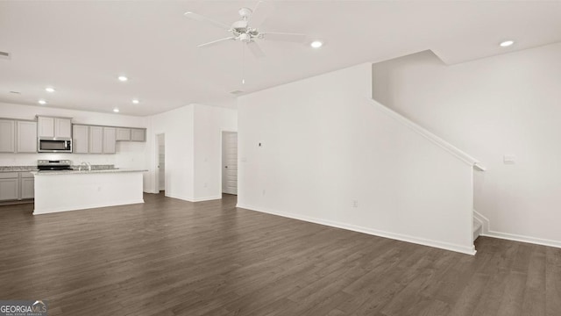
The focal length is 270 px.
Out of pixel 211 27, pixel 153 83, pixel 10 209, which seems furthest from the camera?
pixel 10 209

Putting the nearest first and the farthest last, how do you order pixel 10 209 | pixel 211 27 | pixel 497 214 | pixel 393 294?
pixel 393 294 → pixel 211 27 → pixel 497 214 → pixel 10 209

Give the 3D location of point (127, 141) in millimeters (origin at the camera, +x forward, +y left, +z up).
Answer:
(9648, 5372, 569)

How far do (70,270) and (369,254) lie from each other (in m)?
3.44

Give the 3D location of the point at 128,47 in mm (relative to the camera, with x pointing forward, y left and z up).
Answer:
(3830, 2120, 1534)

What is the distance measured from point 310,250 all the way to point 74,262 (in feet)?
9.33

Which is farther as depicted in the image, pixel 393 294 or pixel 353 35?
pixel 353 35

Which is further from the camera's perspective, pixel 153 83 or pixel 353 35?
pixel 153 83

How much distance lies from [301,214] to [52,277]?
383 cm

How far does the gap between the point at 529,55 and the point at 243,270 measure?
4.90 m

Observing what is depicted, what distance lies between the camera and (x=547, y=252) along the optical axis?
3572 millimetres

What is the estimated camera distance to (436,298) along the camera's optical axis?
2443 millimetres

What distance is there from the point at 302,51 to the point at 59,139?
7.89 meters

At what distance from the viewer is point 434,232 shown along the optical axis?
3.87 m

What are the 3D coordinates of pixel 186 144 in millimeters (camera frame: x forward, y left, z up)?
(7988, 2740, 395)

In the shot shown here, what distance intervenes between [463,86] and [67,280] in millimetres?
5882

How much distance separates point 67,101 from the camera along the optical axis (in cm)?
737

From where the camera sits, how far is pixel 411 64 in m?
4.98

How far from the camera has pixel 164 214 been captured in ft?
19.4

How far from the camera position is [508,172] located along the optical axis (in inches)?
162

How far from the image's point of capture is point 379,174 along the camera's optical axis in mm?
4398

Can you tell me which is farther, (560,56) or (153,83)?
(153,83)

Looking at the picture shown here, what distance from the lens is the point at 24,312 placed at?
222 cm
